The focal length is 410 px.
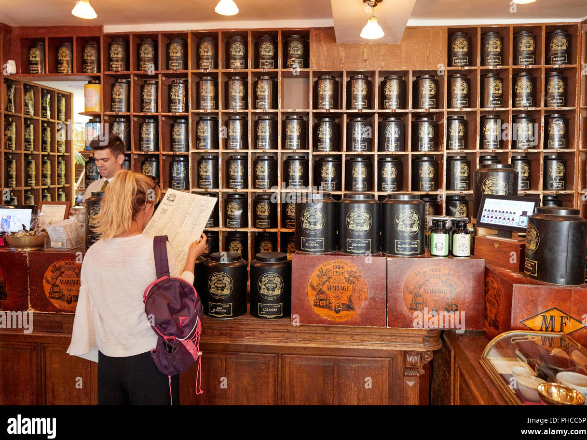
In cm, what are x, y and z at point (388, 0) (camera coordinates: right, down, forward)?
(55, -128, 239)

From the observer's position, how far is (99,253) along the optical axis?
130 centimetres

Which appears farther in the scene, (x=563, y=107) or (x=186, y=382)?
(x=563, y=107)

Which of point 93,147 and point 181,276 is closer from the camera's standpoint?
point 181,276

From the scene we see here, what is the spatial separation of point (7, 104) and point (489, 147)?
4.07 m

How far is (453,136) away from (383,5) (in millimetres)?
1189

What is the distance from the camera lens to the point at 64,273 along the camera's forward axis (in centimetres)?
177

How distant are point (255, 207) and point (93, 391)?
183 centimetres

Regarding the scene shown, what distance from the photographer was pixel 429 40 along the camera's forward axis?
322 cm

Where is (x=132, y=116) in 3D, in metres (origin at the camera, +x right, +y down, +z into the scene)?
(-1.34, -0.87, 3.46)

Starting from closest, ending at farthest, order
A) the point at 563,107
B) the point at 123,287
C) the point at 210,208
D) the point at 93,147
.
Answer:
the point at 123,287 < the point at 210,208 < the point at 93,147 < the point at 563,107

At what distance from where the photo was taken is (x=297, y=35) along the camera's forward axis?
3.31 m

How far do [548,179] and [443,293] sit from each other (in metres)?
2.25

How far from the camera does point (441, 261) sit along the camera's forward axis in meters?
1.54

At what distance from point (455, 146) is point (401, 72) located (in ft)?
2.43

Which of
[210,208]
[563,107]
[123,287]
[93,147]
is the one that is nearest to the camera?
[123,287]

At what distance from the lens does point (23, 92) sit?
3853 millimetres

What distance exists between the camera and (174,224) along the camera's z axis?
1585 millimetres

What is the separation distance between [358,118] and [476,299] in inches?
81.1

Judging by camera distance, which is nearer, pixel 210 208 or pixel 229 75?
pixel 210 208

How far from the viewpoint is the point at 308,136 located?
3365 mm

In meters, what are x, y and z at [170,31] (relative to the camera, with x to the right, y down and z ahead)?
(-1.03, -1.59, 3.48)

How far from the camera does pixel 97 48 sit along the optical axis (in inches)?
139
